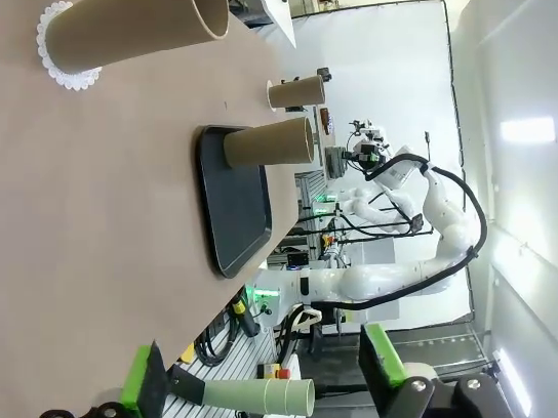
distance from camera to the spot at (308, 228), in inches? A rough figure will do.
107 in

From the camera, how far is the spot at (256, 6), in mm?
1270 mm

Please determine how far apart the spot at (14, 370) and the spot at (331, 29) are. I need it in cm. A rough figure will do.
386 cm

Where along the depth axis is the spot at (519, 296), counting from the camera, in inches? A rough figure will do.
124 in

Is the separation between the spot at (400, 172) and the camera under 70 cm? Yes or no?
No

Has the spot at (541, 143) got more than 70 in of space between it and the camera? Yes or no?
Yes

